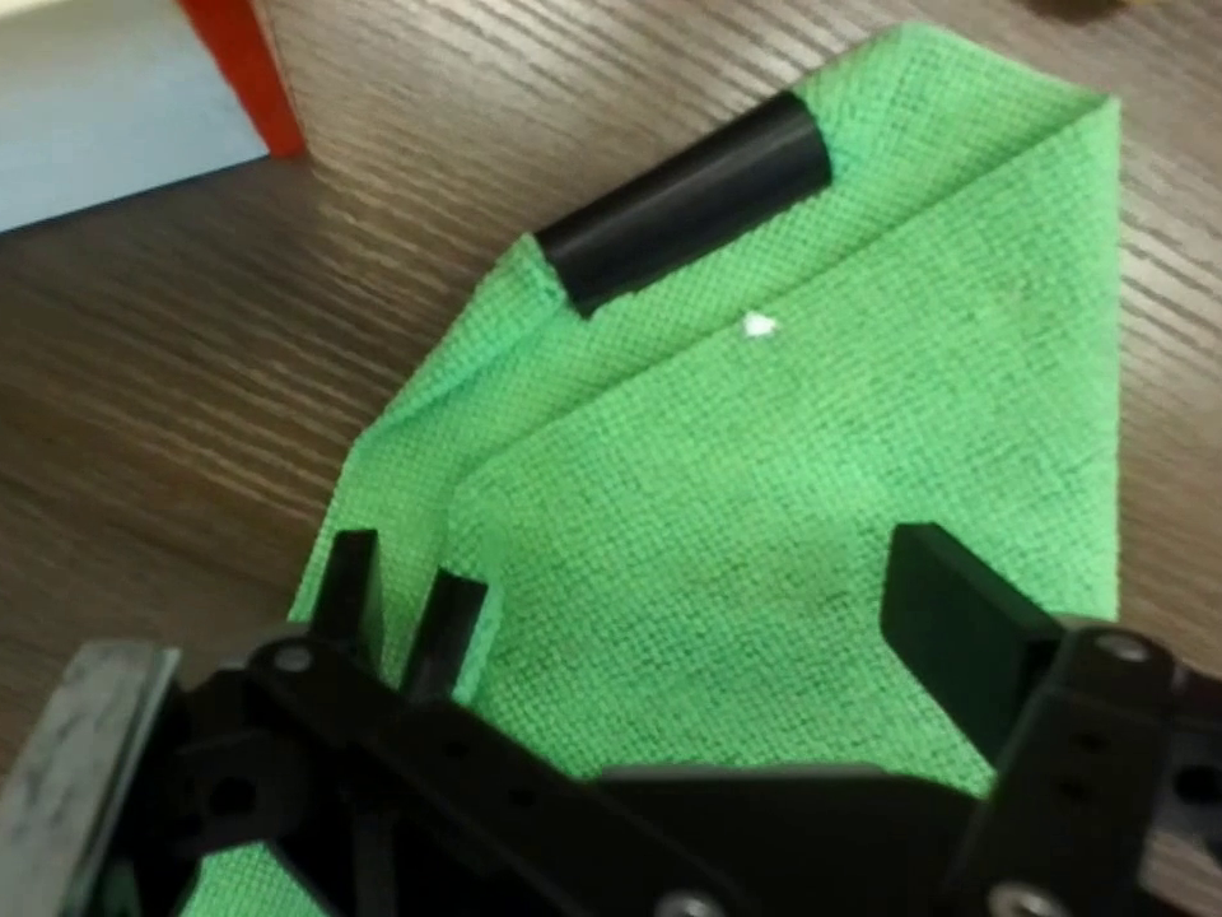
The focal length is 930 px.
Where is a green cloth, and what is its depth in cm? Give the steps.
Position in the image: (652, 466)
Edges: (405, 387), (1116, 412)
Span in the image = √((1116 − 405)² + (412 − 387)²) = 711 px
Physical span ≈ 13.2 cm
Depth = focal length × physical span / span in the image = 930 × 13.2 / 711 = 17.3 cm
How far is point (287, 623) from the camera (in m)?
0.132
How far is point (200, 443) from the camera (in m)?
0.188
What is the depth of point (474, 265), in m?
0.181
